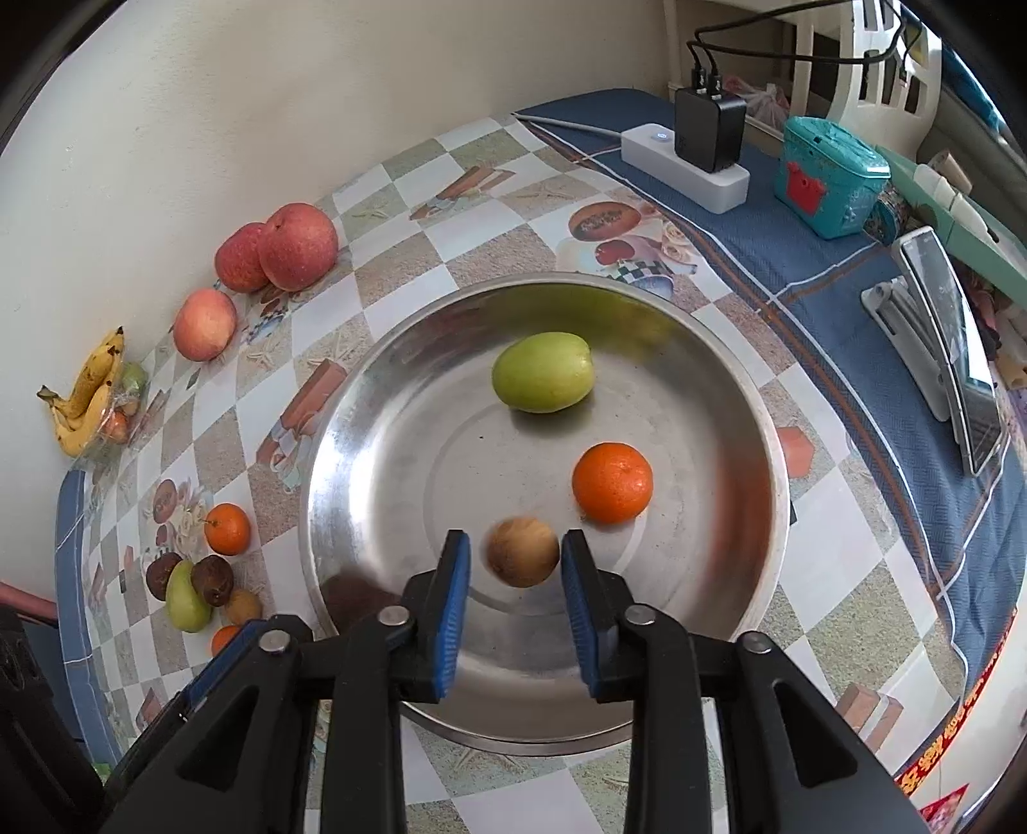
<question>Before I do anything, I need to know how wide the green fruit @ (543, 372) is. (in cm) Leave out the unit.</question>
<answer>5.0</answer>
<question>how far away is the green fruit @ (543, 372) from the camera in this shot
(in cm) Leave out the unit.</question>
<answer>17.8</answer>
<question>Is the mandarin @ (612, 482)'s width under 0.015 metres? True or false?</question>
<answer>false</answer>
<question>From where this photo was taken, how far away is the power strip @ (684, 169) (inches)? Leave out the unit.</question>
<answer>9.0</answer>
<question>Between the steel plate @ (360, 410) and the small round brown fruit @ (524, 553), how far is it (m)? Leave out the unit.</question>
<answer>0.136</answer>
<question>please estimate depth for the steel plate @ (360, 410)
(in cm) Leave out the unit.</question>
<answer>20.7</answer>
